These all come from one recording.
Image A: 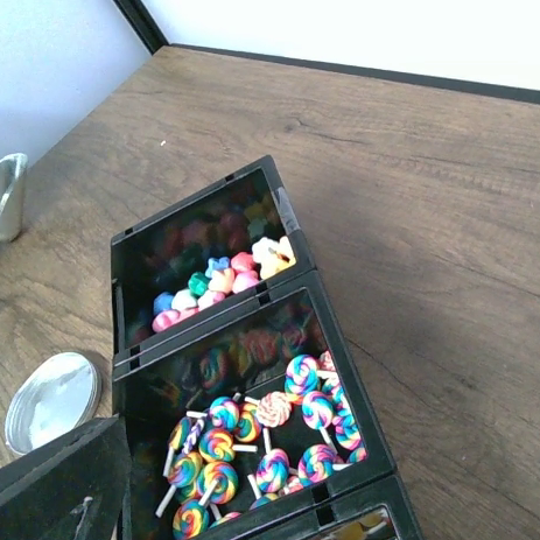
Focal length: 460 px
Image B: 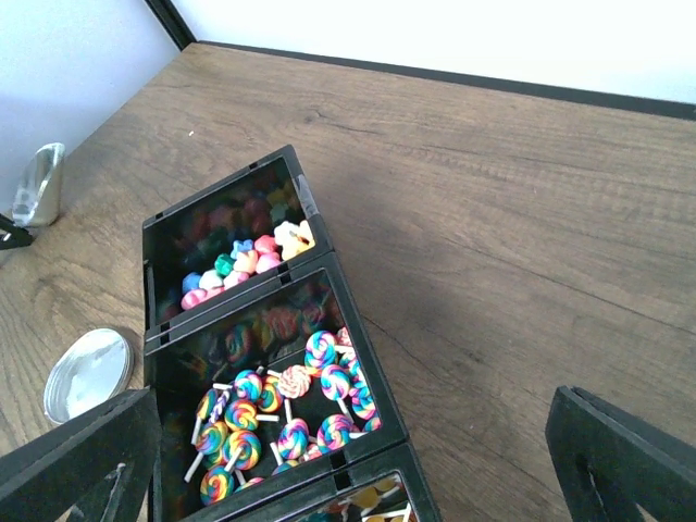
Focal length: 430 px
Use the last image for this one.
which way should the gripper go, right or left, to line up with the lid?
left

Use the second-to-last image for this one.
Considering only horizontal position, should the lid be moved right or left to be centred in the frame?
right

